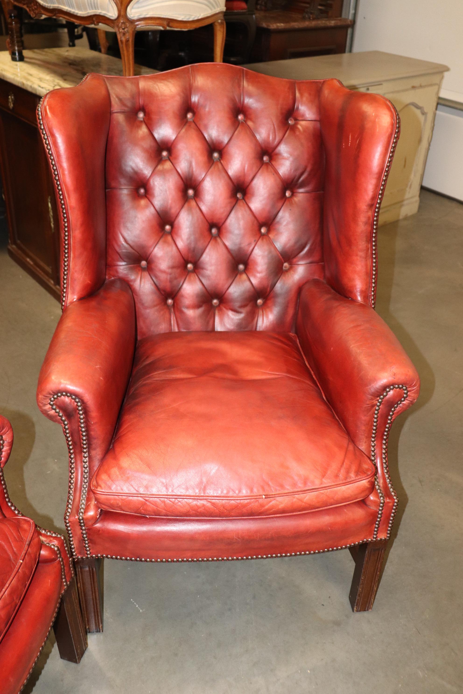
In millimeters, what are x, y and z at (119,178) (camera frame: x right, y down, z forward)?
(-277, -416, 1552)

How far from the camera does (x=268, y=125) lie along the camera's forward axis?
1.59 meters

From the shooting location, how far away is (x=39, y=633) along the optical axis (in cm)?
103

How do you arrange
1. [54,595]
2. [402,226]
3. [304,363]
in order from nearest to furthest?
[54,595] < [304,363] < [402,226]

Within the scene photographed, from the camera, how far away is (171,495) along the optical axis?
3.79ft

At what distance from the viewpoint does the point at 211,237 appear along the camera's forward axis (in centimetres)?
163

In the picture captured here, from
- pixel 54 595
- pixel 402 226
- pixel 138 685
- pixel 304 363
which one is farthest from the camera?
pixel 402 226

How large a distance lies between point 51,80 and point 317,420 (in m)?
1.68

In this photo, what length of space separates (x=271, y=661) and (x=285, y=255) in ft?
3.17

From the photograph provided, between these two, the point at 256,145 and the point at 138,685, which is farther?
the point at 256,145

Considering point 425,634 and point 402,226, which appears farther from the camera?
point 402,226

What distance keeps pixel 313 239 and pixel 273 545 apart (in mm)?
797

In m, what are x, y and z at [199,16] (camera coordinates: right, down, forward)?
(-0.12, -1.22, 2.33)

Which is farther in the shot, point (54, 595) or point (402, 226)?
point (402, 226)

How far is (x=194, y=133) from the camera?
5.15ft

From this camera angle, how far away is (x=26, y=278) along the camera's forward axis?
110 inches

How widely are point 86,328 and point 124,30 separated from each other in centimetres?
131

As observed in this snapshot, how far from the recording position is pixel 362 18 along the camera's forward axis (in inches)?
157

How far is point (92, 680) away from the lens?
1.30 metres

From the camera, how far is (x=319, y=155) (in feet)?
5.26

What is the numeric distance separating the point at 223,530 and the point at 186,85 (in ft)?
3.47

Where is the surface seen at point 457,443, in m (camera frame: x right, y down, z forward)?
(0.71, 0.30, 1.98)

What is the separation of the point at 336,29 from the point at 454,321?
2363 mm
